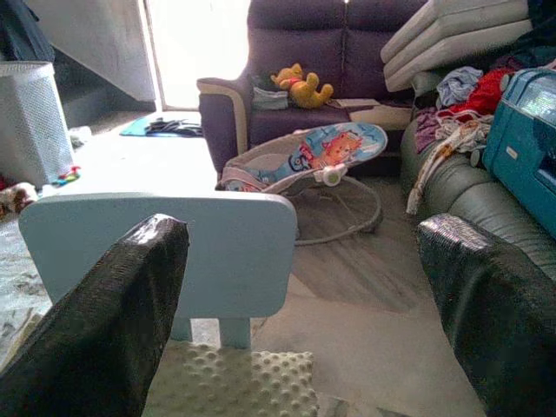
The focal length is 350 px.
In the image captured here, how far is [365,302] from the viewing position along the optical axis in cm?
115.3

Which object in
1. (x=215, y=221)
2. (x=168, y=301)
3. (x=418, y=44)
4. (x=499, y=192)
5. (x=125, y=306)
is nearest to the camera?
(x=125, y=306)

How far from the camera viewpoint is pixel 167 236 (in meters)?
0.082

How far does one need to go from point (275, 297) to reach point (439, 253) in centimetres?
45.0

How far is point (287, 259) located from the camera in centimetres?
49.6

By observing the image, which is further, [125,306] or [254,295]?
[254,295]

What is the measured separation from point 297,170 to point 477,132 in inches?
27.67

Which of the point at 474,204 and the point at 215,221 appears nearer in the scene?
the point at 215,221

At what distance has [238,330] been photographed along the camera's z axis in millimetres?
547

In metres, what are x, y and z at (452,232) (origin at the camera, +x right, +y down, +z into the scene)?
(0.042, 0.006, 0.087)

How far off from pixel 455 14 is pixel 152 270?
1.512 m

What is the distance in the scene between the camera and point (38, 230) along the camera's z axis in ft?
1.552

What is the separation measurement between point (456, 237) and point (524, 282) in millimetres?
20

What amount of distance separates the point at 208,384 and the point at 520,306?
0.499 metres

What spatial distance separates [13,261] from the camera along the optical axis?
4.367 feet

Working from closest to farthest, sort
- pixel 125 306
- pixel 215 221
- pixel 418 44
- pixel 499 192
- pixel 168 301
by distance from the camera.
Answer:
1. pixel 125 306
2. pixel 168 301
3. pixel 215 221
4. pixel 499 192
5. pixel 418 44

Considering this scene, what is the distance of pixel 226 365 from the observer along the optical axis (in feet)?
1.686

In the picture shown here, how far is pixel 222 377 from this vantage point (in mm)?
496

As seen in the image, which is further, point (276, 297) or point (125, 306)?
point (276, 297)

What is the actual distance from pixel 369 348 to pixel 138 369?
1.050 m

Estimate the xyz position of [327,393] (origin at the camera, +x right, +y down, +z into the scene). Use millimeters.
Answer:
(122, 478, 906)

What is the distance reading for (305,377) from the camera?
521mm

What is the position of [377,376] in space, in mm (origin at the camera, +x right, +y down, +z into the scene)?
(261, 451, 942)
